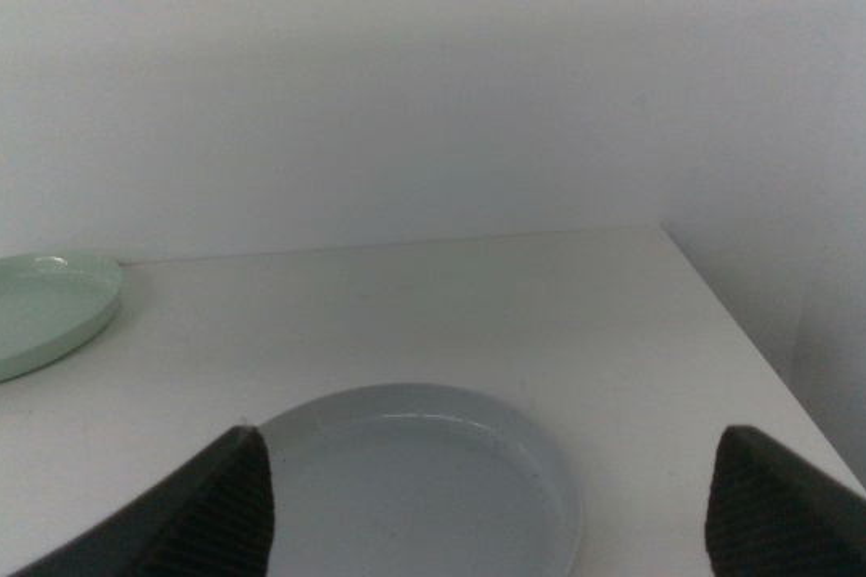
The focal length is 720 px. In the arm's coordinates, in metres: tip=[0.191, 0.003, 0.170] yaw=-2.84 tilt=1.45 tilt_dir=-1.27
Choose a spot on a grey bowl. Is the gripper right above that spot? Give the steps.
Grey bowl: at (412, 483)
Going straight down, the gripper lands: below the image
Error right in the image ≈ -0.032 m
Error up in the image ≈ 0.193 m
Image right, in the arm's axes = (cos(yaw), sin(yaw)) = (cos(-2.84), sin(-2.84)) = (-0.955, -0.297)
Image up, in the arm's axes = (-sin(yaw), cos(yaw)) = (0.297, -0.955)
Move = error right * image right + error up * image up = -0.032 * (-0.955, -0.297) + 0.193 * (0.297, -0.955) = (0.088, -0.175) m
New position = tip + move = (0.191, 0.003) + (0.088, -0.175) = (0.279, -0.172) m
Length of the move = sqrt(0.088^2 + (-0.175)^2) = 0.196 m
Lined up (within 0.02 m)? 0.196 >= 0.02, so no
